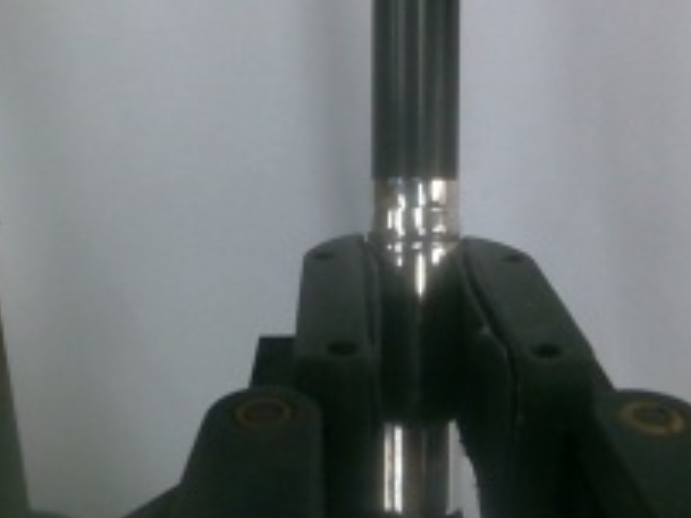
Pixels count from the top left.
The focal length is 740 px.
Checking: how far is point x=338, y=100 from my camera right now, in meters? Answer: roughly 0.171 meters
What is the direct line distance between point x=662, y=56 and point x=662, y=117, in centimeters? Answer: roughly 1.4 centimeters
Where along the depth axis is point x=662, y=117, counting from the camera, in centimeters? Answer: roughly 16.2 centimeters
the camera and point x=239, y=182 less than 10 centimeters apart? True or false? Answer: false
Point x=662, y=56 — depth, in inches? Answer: roughly 6.4 inches
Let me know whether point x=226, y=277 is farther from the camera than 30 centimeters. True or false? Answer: false
